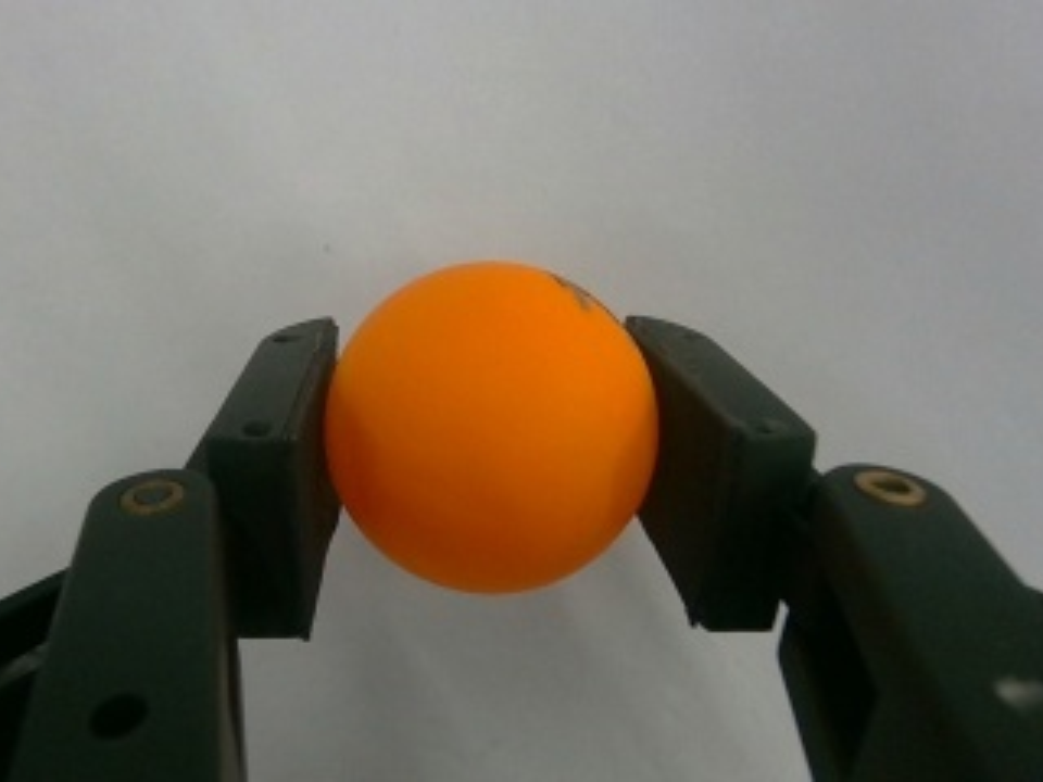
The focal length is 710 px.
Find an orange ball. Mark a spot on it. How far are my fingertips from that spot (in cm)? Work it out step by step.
Where the fingertips would meet: pixel (485, 431), depth ≈ 11.2 cm
Orange ball: pixel (493, 421), depth ≈ 8.3 cm
Forward = object depth − fingertip depth = 8.3 − 11.2 = -2.9 cm
Right of the fingertips ≈ -0.1 cm
Down from the fingertips ≈ -0.3 cm
Straight-line distance = √(forward² + right² + down²) = √((-2.9)² + (-0.1)² + (-0.3)²) = 2.9 cm
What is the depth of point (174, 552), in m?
0.065
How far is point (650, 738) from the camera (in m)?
0.138
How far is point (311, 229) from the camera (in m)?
0.139
